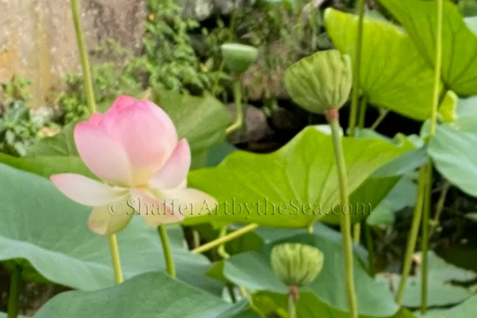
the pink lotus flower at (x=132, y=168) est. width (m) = 0.18
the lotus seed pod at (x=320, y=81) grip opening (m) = 0.08
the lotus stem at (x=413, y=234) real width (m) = 0.01
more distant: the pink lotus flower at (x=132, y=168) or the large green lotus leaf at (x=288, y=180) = large green lotus leaf
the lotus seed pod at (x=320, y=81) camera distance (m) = 1.07
